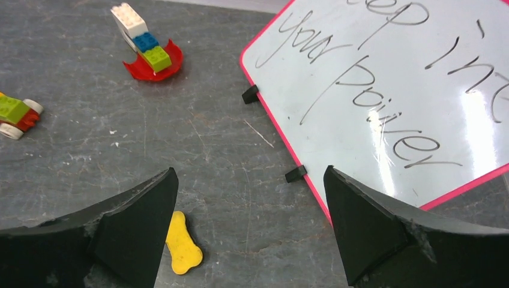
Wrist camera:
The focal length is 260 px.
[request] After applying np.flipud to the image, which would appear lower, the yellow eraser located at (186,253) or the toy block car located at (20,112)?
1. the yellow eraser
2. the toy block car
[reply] 2.
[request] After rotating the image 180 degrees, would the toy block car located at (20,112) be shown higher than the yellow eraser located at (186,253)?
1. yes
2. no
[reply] 2.
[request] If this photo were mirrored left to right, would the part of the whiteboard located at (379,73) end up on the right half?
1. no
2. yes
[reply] 1.
